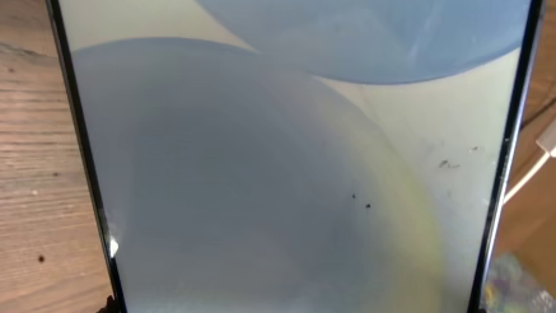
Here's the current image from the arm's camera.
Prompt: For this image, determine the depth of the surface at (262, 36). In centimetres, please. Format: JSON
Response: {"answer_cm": 6.6}

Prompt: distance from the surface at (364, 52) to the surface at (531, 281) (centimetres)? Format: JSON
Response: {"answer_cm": 101.8}

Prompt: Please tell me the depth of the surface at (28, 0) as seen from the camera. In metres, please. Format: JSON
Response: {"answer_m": 0.147}

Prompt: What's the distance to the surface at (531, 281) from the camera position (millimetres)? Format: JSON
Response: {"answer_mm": 869}

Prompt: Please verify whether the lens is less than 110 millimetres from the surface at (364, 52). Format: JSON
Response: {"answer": true}

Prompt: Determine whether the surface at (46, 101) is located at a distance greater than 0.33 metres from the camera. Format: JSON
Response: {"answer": false}

